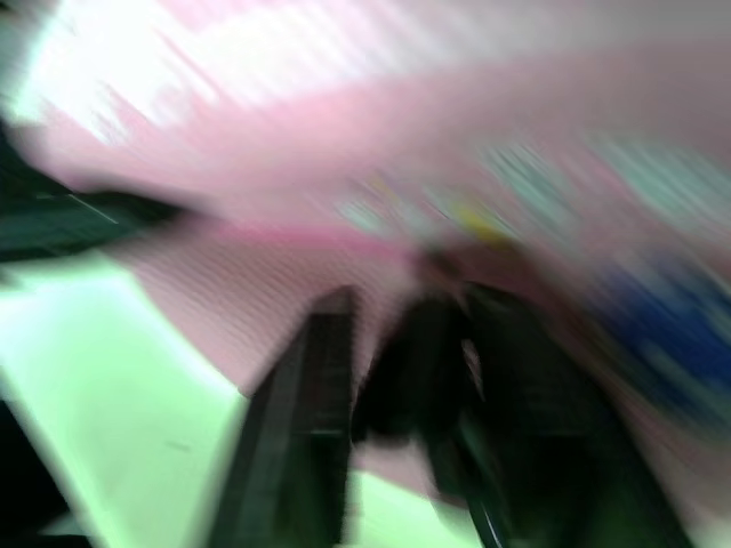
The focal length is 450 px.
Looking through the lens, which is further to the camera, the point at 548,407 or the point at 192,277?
the point at 192,277

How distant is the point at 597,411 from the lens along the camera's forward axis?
63 millimetres

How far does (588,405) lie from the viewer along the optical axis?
0.209 feet

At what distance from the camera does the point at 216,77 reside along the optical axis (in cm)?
8.3

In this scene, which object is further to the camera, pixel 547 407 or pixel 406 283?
pixel 406 283

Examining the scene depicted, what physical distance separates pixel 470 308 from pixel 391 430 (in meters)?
0.026

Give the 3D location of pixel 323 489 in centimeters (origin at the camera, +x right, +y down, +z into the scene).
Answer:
(-0.6, 3.0, 6.1)

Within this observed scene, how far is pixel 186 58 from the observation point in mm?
84

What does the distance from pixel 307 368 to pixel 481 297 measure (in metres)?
0.037

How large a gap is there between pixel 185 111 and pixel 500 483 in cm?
8.9

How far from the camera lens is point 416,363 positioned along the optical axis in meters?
0.080

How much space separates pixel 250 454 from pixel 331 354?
0.019 metres

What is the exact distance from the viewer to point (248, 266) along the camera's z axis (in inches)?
4.47

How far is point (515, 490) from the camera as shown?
65mm

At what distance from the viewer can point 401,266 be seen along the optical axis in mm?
101

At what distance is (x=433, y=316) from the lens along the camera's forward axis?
0.281 feet

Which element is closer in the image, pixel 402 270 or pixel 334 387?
pixel 334 387

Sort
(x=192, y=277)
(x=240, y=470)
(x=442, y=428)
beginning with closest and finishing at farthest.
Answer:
1. (x=240, y=470)
2. (x=442, y=428)
3. (x=192, y=277)

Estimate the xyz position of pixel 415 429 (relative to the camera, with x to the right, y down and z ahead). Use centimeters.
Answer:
(0.9, 2.9, 7.9)

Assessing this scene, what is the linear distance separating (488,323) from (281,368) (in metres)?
0.036

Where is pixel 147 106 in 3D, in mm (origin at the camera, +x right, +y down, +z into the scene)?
(-46, -34, 93)

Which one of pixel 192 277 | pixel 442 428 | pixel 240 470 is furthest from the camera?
pixel 192 277
